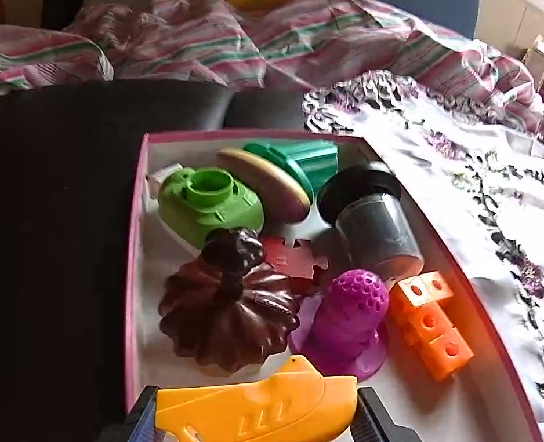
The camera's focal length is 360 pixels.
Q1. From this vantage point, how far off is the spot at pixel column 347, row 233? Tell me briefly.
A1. Close to 20.7cm.

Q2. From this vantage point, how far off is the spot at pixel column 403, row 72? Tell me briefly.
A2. Close to 59.6cm.

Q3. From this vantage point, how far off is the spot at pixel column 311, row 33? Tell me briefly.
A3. Close to 66.0cm.

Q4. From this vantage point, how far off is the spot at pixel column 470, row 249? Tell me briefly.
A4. Close to 27.2cm.

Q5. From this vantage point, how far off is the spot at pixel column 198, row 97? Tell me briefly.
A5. Close to 42.0cm.

